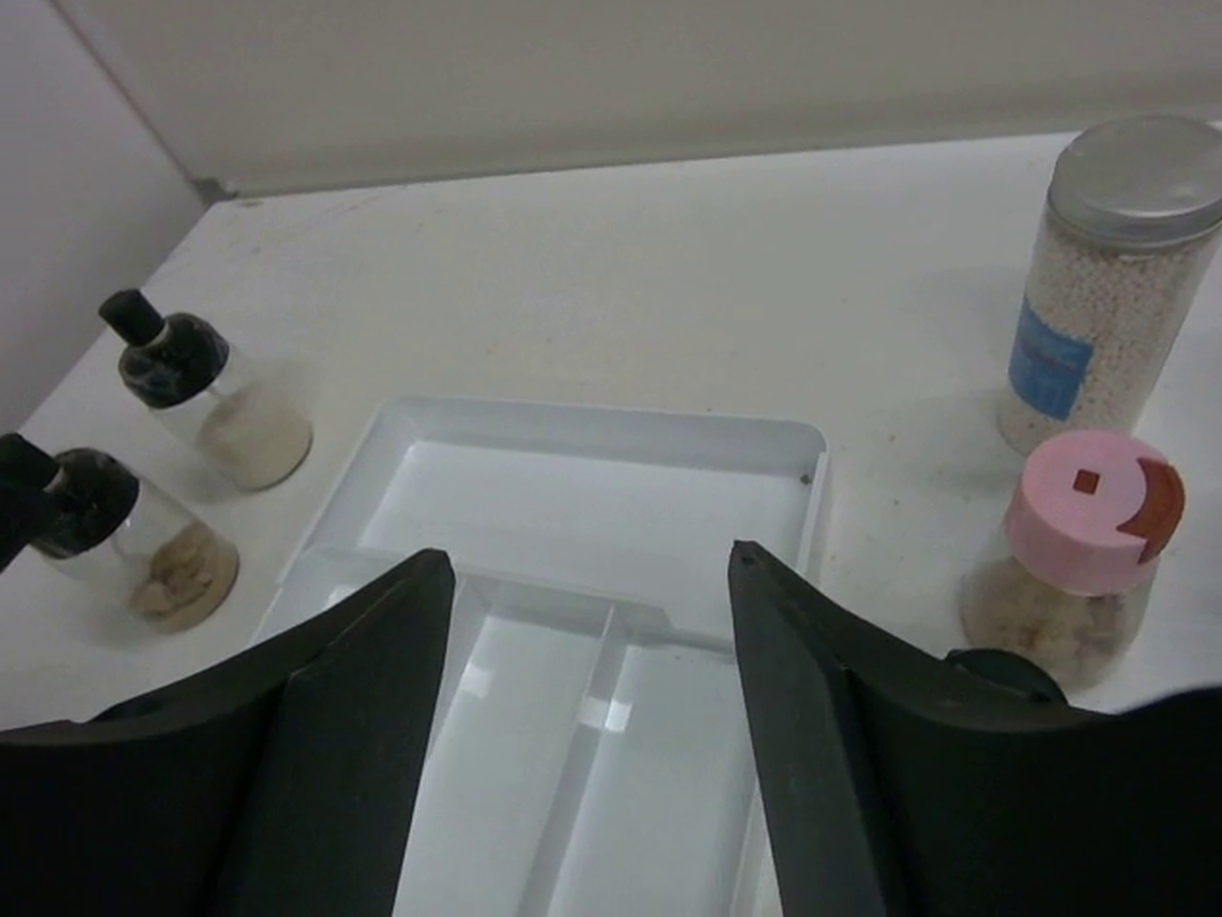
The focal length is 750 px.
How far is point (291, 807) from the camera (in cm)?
7.8
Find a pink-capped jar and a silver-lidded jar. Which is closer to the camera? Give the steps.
Pink-capped jar: at (1079, 554), depth: about 23.8 cm
Silver-lidded jar: at (1117, 287), depth: about 27.2 cm
Compare the depths: 23.8 < 27.2
Closer to the camera: pink-capped jar
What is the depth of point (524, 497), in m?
0.436
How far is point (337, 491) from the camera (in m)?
0.425
